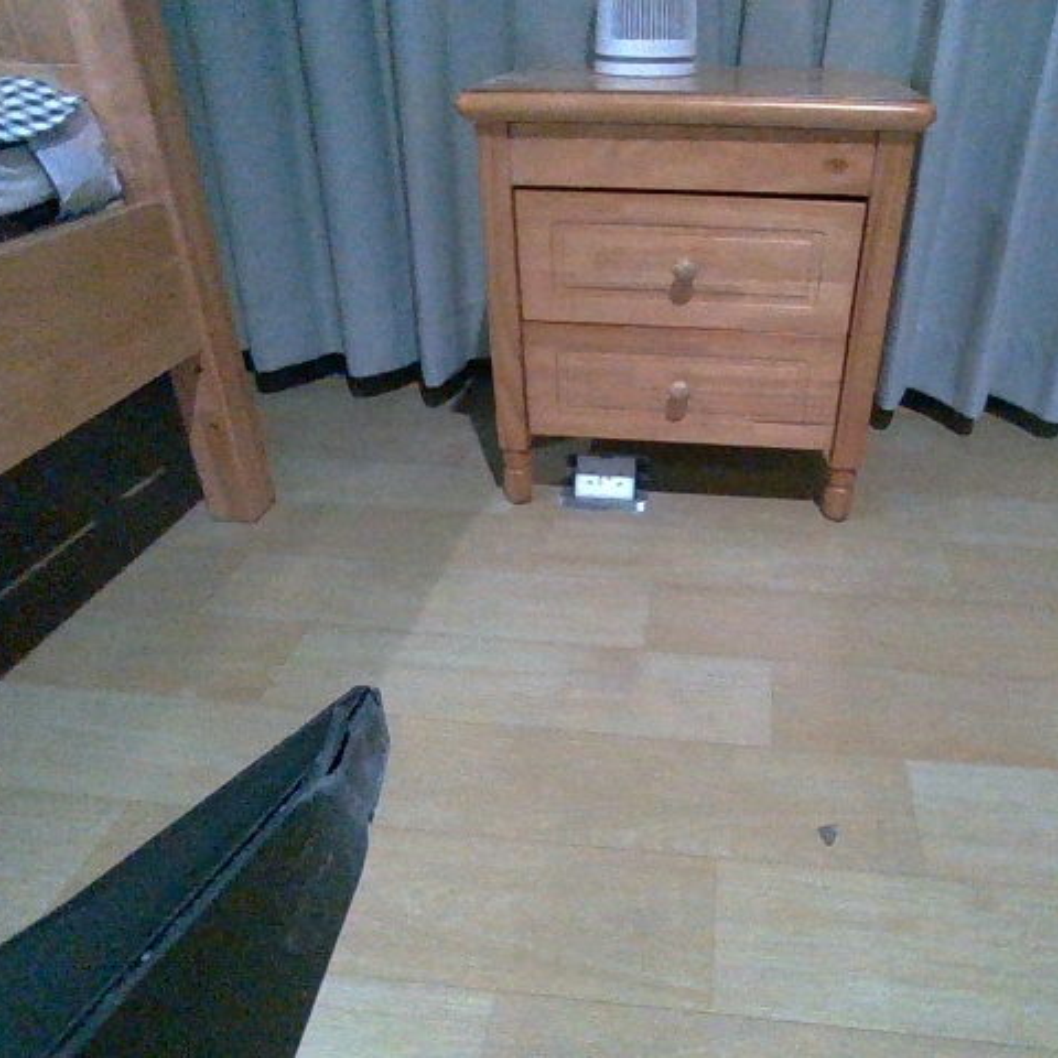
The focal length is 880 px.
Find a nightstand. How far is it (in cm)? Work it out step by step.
Position in the image: (691, 232)
Endpoints: (489, 276), (890, 298)
Size in pixels = sqrt((890 - 489)^2 + (298 - 276)^2) = 402 px
True size: about 43.3 cm
Depth = focal length * true size / size in pixels = 880 * 43.3 / 402 = 94.8 cm
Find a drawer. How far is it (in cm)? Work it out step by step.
Position in the image: (730, 263)
Endpoints: (518, 255), (855, 269)
Size in pixels = sqrt((855 - 518)^2 + (269 - 255)^2) = 337 px
True size: about 36.0 cm
Depth = focal length * true size / size in pixels = 880 * 36.0 / 337 = 94.0 cm
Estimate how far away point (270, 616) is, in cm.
96.7
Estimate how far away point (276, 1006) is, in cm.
8.0
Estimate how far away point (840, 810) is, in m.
0.741
